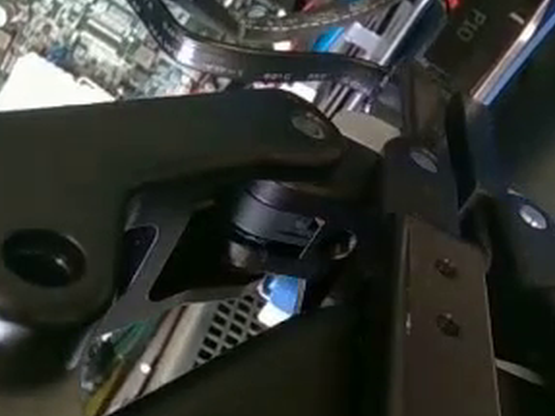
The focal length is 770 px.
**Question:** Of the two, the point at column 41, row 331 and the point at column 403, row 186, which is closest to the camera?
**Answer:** point at column 41, row 331

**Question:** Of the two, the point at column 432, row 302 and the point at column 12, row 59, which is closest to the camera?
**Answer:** point at column 432, row 302

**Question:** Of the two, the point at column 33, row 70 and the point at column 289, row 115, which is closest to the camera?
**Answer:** point at column 289, row 115

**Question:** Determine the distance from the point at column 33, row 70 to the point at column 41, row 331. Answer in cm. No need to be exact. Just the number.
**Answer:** 27

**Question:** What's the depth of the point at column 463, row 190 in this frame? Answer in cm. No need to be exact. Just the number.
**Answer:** 12

